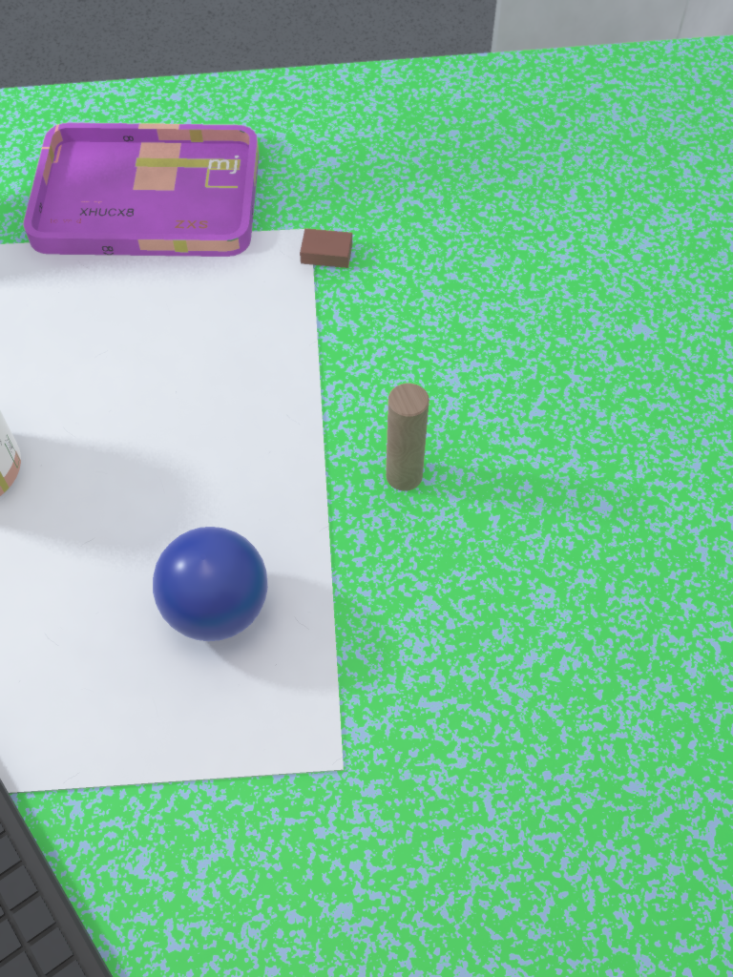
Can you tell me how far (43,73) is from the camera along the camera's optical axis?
6.539ft

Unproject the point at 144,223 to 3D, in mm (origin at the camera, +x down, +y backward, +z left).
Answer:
(-201, -823, 169)

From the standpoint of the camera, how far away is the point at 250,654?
64.6 centimetres

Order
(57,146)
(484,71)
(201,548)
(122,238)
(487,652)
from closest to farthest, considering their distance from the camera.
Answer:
1. (201,548)
2. (487,652)
3. (122,238)
4. (57,146)
5. (484,71)

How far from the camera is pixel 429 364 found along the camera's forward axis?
0.760 m

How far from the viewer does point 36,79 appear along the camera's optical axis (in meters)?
1.985

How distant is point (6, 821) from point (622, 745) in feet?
1.126

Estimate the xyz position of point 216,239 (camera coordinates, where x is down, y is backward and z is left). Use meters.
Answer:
(-0.183, -0.796, 0.110)

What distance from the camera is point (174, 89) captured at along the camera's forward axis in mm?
910

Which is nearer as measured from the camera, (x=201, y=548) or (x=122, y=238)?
(x=201, y=548)

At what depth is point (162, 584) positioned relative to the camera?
1.998ft

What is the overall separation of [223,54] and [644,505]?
1617 mm

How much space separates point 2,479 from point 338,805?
0.966ft

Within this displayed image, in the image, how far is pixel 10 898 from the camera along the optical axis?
1.829 ft

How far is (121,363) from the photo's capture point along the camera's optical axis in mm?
758

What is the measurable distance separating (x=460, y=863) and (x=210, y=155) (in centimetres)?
57.1
